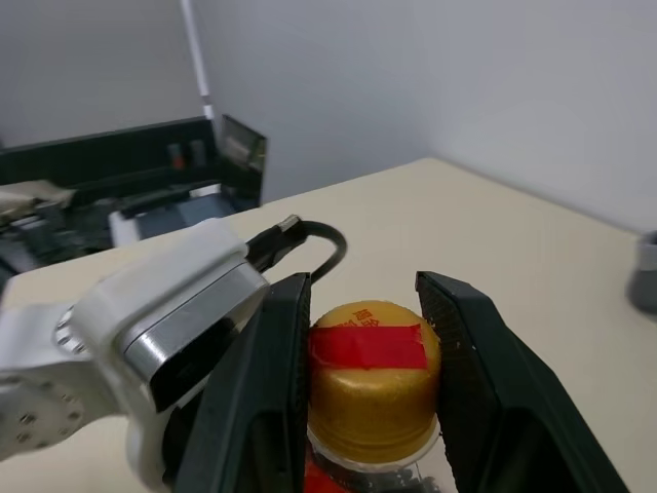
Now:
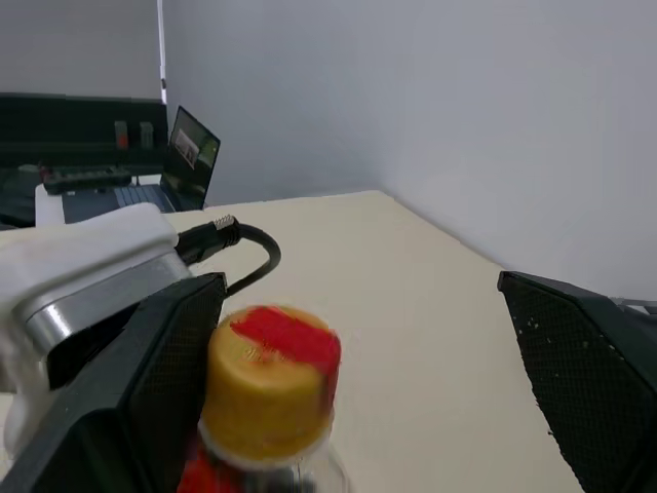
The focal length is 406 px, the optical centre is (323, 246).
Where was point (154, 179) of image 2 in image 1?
[212, 189]
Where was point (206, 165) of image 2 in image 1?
[257, 169]
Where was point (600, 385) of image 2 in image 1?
on the gripper
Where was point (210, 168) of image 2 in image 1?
[262, 169]
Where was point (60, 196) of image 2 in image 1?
[132, 220]
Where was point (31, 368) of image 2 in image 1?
moved
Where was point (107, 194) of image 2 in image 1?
[172, 210]
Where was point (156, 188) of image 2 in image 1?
[215, 197]
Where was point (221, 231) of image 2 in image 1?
moved
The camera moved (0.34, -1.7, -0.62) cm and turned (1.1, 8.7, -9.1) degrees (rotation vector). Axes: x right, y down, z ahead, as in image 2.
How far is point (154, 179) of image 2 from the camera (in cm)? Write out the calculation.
Same point in image 1: (212, 189)
Lens distortion: small
Corrected for the turn = (212, 189) rotated by (-1.1, -8.7, 9.1) degrees = (154, 171)
Shift in y = 171 - 179 = -8 px, too small to triangulate
Estimated depth ≈ 97.2 cm
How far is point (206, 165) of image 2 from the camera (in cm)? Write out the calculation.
Same point in image 1: (257, 169)
Lens distortion: small
Corrected for the turn = (257, 169) rotated by (-1.1, -8.7, 9.1) degrees = (205, 160)
Shift in y = 160 - 165 = -5 px, too small to triangulate
Estimated depth ≈ 87.7 cm
